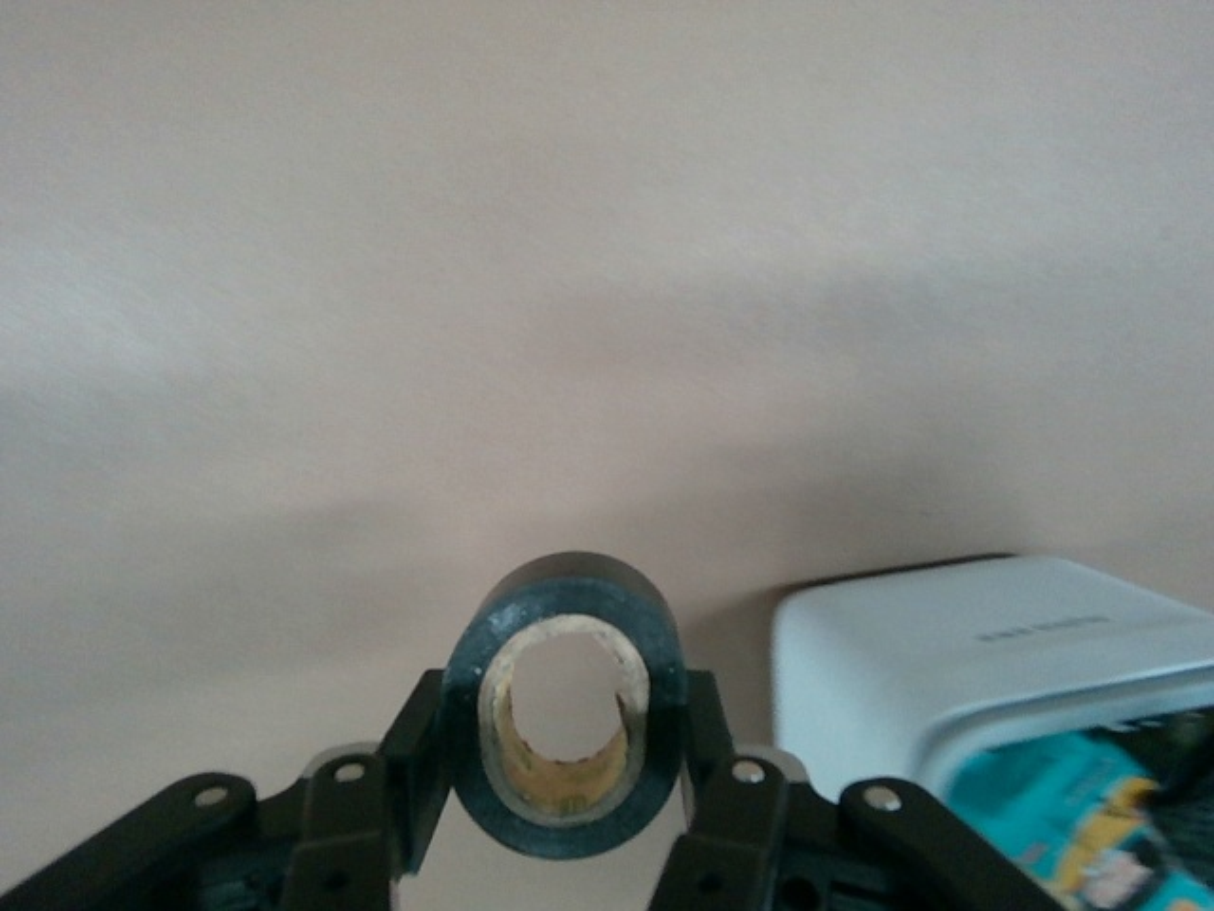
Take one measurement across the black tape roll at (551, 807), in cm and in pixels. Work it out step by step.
Physical span ≈ 4.6 cm
Edge pixels: (442, 705), (683, 705)
Span in the image = 683 − 442 = 241 px
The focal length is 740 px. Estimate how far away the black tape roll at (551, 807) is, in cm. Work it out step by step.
Distance = focal length × physical span ÷ span in the image = 740 × 4.6 ÷ 241 = 14.1 cm
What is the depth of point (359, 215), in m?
0.261
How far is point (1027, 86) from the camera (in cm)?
29.1
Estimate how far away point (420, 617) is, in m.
0.292
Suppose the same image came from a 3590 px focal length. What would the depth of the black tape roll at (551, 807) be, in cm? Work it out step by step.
Distance = focal length × physical span ÷ span in the image = 3590 × 4.6 ÷ 241 = 68.5 cm
